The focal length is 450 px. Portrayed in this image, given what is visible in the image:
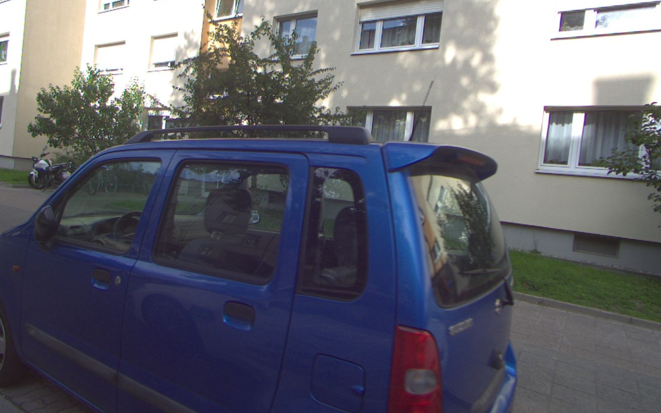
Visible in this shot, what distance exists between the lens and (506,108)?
33.6 ft

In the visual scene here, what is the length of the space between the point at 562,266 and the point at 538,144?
2.75 meters

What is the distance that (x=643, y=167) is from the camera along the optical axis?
7.49m

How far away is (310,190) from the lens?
1.67m

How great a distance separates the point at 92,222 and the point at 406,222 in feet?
6.62

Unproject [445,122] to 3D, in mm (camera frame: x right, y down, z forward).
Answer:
(2744, -1956, 10969)

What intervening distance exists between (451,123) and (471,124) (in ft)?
1.64

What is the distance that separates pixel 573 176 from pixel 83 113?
15.0 meters

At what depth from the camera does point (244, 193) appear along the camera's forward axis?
2.30m

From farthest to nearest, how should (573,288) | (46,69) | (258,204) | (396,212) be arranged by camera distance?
(46,69)
(573,288)
(258,204)
(396,212)

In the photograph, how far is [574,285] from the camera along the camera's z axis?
7.15m

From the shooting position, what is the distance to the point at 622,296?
22.4ft

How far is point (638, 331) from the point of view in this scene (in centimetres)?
561

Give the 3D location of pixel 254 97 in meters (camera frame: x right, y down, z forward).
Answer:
(-1.58, -2.18, 9.14)

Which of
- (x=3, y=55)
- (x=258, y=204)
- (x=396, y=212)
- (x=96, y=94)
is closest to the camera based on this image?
(x=396, y=212)

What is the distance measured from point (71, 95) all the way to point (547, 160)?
16502 millimetres

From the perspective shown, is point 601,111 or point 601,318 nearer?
point 601,318

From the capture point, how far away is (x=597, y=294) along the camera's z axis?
679cm

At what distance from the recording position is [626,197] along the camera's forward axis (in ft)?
29.8

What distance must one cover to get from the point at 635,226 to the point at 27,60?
22.0 m

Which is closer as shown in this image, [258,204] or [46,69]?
[258,204]

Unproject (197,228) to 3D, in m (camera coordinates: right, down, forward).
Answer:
(-0.99, 0.16, 3.28)

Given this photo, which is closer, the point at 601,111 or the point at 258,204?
the point at 258,204
